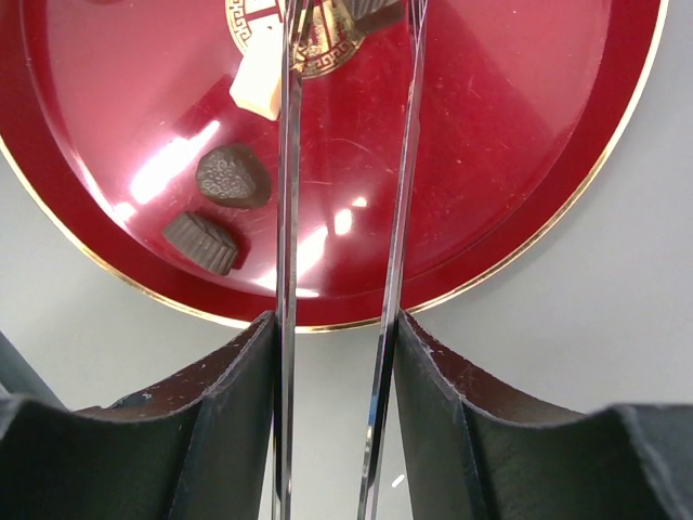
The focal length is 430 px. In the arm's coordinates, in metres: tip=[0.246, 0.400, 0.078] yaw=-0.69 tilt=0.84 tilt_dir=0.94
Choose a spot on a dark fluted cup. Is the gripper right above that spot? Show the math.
Dark fluted cup: at (200, 242)
Where the gripper would land: (343, 304)
Offset right in the picture ≈ -0.064 m
Offset up in the picture ≈ 0.027 m
Picture right, in the arm's axes = (cos(yaw), sin(yaw)) = (cos(-0.69), sin(-0.69)) = (0.771, -0.637)
Picture up, in the arm's axes = (-sin(yaw), cos(yaw)) = (0.637, 0.771)
Move = offset right · picture right + offset up · picture up = -0.064 · (0.771, -0.637) + 0.027 · (0.637, 0.771) = (-0.032, 0.062) m
Target = tip + move = (0.246, 0.400) + (-0.032, 0.062) = (0.214, 0.462) m
Distance to move = √((-0.032)² + 0.062²) = 0.070 m
Lined up (within 0.02 m)? 0.070 ≥ 0.02, so no
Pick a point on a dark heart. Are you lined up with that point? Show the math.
Dark heart: at (233, 176)
Where the gripper would land: (343, 304)
Offset right in the picture ≈ -0.050 m
Offset up in the picture ≈ 0.057 m
Picture right, in the arm's axes = (cos(yaw), sin(yaw)) = (cos(-0.69), sin(-0.69)) = (0.771, -0.637)
Picture up, in the arm's axes = (-sin(yaw), cos(yaw)) = (0.637, 0.771)
Move = offset right · picture right + offset up · picture up = -0.050 · (0.771, -0.637) + 0.057 · (0.637, 0.771) = (-0.002, 0.076) m
Target = tip + move = (0.246, 0.400) + (-0.002, 0.076) = (0.244, 0.476) m
Distance to move = √((-0.002)² + 0.076²) = 0.076 m
Lined up (within 0.02 m)? 0.076 ≥ 0.02, so no
